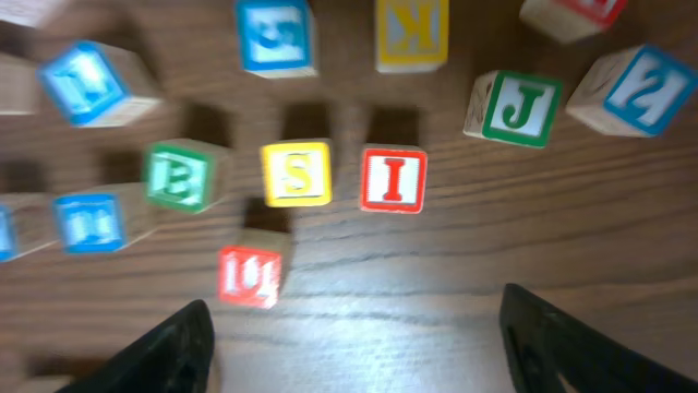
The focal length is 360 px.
Of the two sideways gaps around the blue block at pixel (88, 212), is the gap to the left border the smaller one? yes
Suppose something hits the blue block at pixel (88, 212) on the side next to the red-framed cube at pixel (394, 174). Does the blue block at pixel (88, 212) move right or left in the image? left
